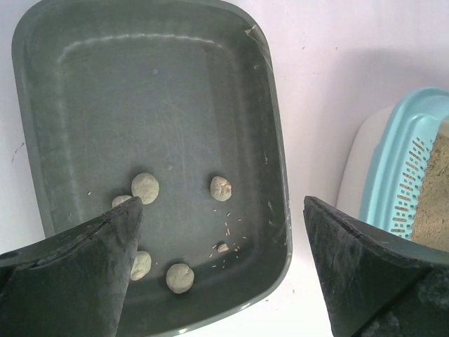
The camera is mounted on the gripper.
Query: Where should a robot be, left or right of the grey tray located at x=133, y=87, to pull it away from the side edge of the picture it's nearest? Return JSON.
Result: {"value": "right"}
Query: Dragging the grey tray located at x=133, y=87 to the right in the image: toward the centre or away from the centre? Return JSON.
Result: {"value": "toward the centre"}
